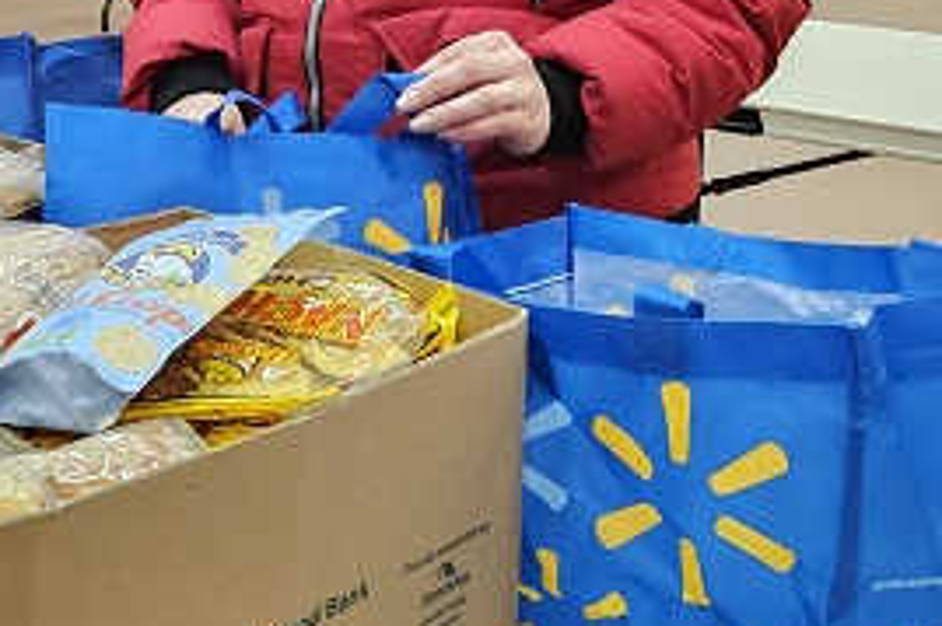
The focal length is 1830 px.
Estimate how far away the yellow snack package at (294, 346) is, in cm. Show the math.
Edge pixels: (137, 421), (439, 286)
True size ~ 14.1 cm
Size in the image = sqrt((439 - 137)**2 + (421 - 286)**2) = 331 px
Depth = focal length * true size / size in the image = 1830 * 14.1 / 331 = 78.0 cm
